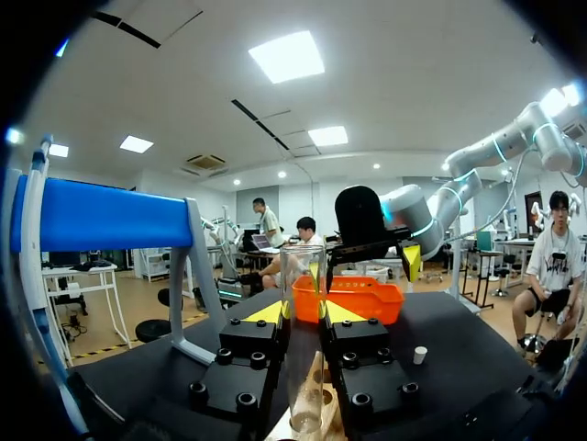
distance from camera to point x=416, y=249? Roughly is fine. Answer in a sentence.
Its depth is about 0.2 meters.

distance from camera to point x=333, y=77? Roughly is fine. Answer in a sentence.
Its depth is about 1.6 meters.

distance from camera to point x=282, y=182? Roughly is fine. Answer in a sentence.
Its depth is about 5.6 meters.

